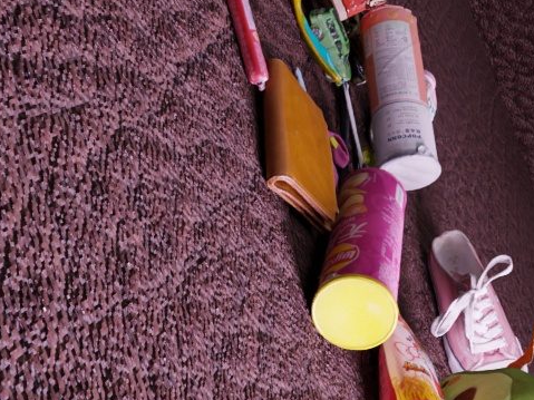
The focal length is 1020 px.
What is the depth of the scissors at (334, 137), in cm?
101.3
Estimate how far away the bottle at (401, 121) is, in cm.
131.8
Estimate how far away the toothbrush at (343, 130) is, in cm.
112.2
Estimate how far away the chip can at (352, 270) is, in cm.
92.8
